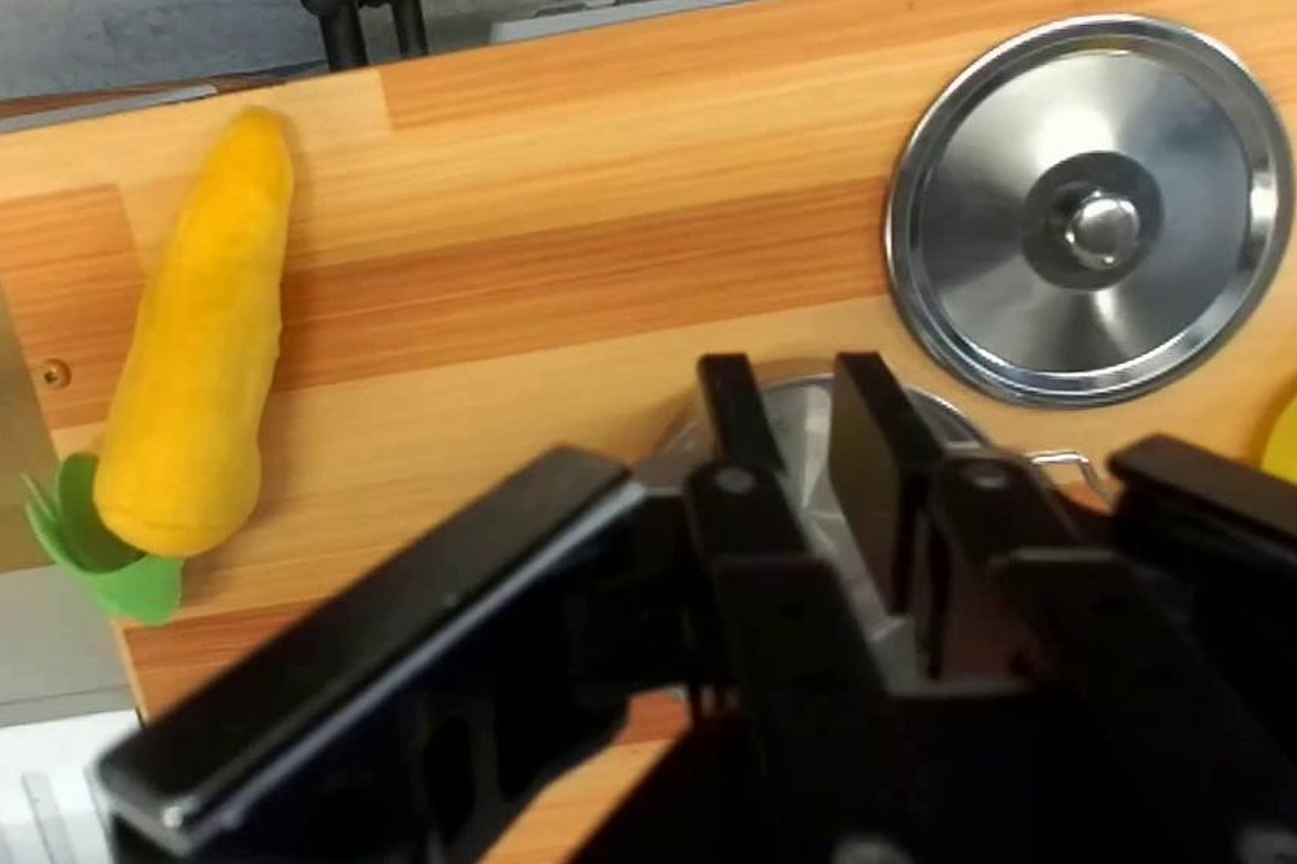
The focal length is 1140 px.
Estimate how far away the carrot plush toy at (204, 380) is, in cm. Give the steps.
True span ≈ 10.4 cm
Opposite edges: (94, 594), (287, 222)
Apparent span = sqrt((287 - 94)^2 + (594 - 222)^2) = 419 px
Distance = focal length * true span / apparent span = 1140 * 10.4 / 419 = 28.3 cm
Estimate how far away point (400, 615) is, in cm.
10.0
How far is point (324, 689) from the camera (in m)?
0.089
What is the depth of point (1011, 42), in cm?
27.0
